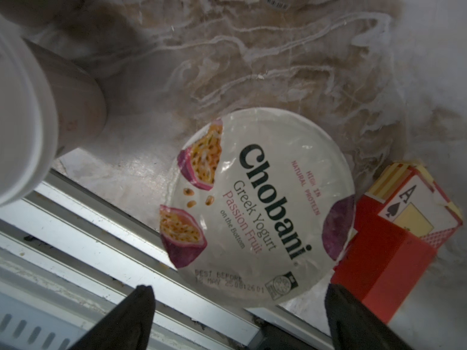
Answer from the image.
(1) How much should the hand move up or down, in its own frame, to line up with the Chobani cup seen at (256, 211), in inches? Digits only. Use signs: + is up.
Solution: 1.2
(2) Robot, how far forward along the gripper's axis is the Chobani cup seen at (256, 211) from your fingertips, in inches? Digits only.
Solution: 0.9
